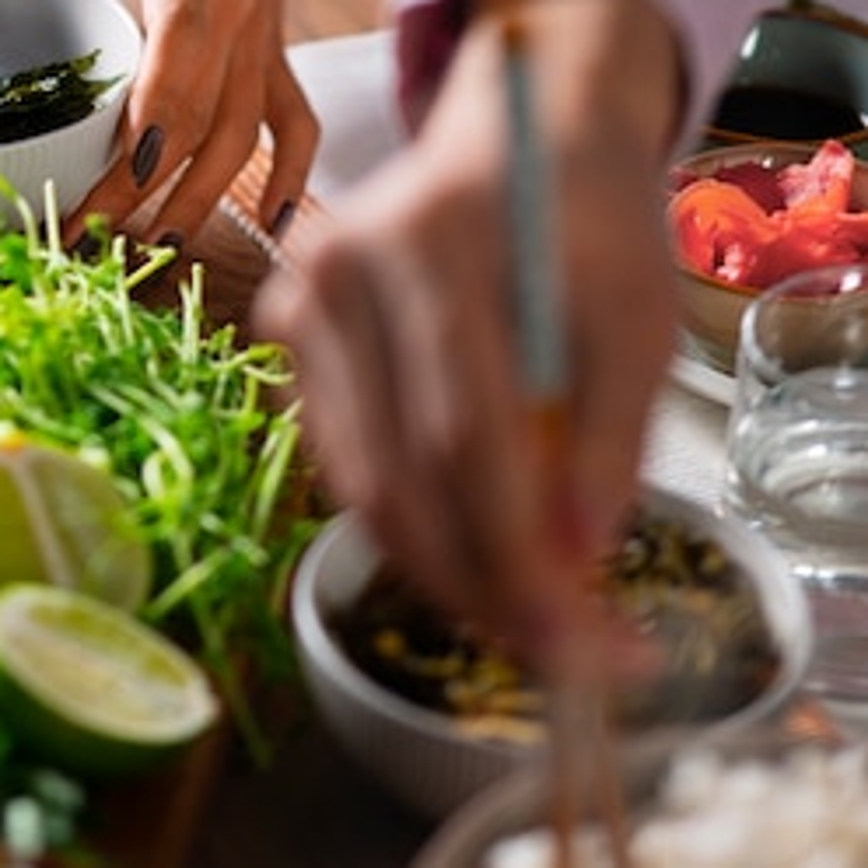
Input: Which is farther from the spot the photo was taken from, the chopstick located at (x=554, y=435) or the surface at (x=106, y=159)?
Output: the surface at (x=106, y=159)
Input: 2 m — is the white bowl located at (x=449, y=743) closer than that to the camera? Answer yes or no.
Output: yes
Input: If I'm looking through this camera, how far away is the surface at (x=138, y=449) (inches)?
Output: 45 in
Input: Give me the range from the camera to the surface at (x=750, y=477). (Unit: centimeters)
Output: 115 cm
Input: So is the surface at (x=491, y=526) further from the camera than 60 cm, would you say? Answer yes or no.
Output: yes
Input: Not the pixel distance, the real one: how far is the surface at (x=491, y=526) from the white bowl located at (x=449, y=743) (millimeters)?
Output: 108 mm
